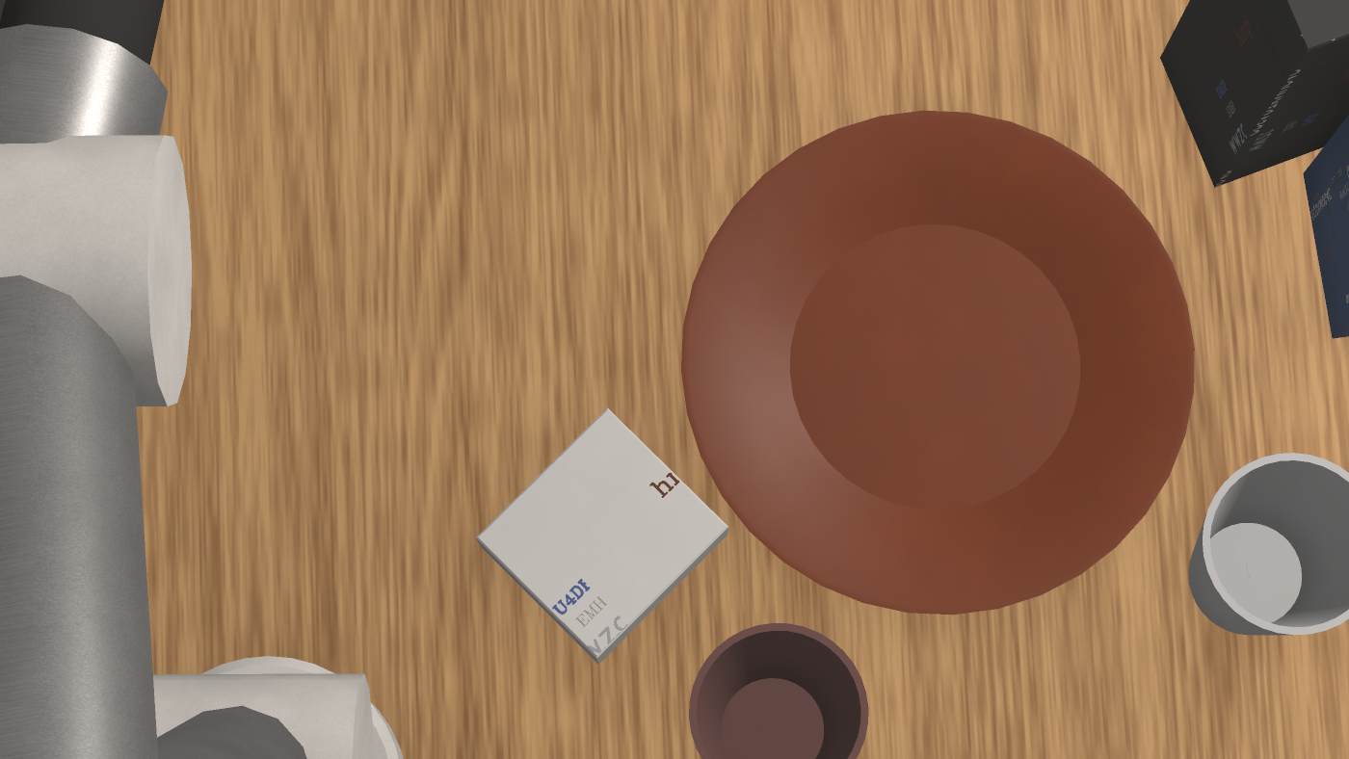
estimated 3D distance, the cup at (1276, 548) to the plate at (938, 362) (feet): 0.5
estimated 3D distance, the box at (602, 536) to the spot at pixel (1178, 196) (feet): 1.0
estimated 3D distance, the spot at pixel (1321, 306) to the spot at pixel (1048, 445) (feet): 0.4
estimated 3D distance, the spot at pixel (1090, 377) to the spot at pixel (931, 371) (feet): 0.2
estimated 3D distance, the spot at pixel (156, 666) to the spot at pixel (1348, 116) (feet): 1.8
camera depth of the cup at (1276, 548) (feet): 4.4
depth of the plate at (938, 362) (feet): 4.4
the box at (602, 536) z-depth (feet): 4.3
